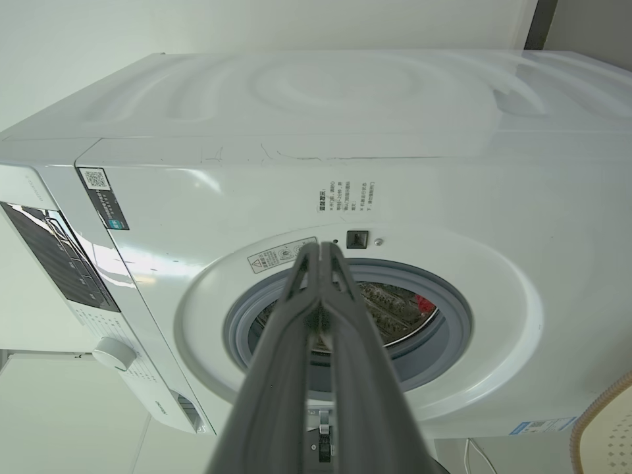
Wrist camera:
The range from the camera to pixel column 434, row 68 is 0.525 m.
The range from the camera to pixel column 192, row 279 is 0.353 m.
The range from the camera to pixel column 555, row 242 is 0.318 m.
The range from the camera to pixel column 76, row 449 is 1.075 m.
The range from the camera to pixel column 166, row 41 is 0.713 m.
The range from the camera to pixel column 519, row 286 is 0.378 m.
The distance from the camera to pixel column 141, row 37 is 0.704 m.
